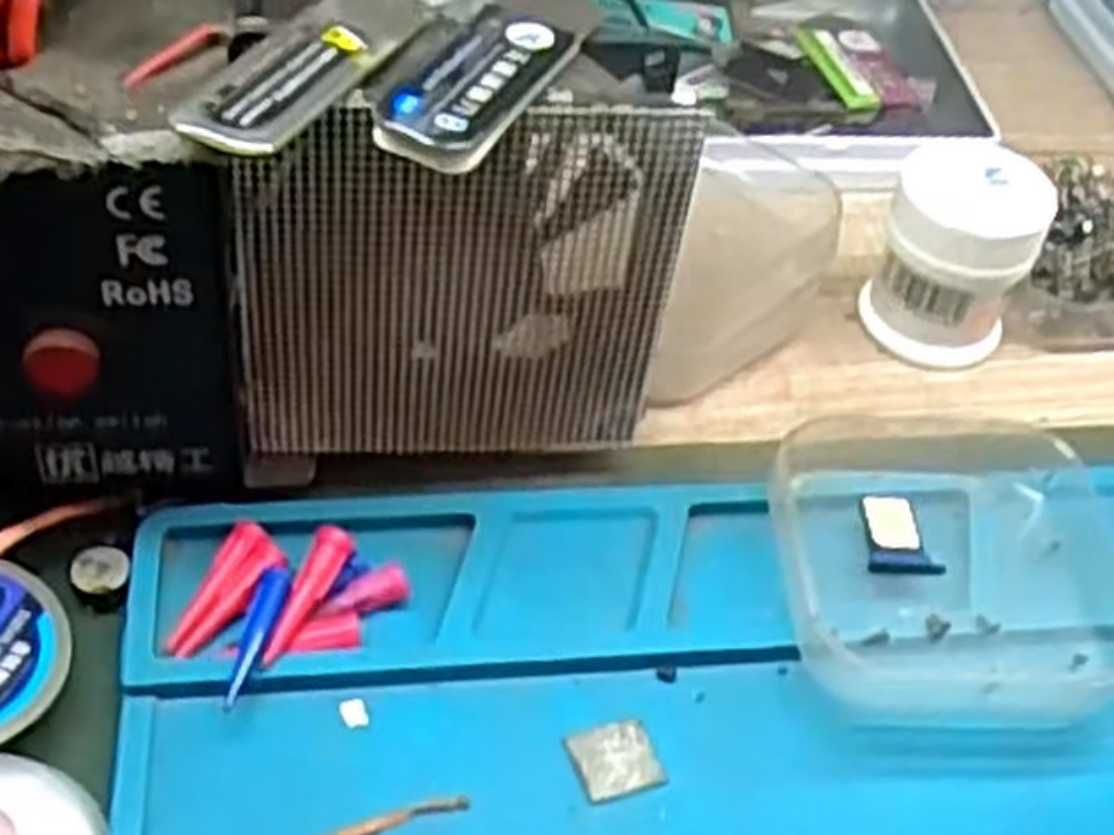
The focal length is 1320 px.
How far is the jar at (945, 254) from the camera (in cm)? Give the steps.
Edges: (997, 144), (911, 362)
Actual span ≈ 5.5 cm
Span in pixels = √((997 - 911)² + (362 - 144)²) = 234 px
Depth = focal length × actual span / span in pixels = 1320 × 5.5 / 234 = 31.0 cm
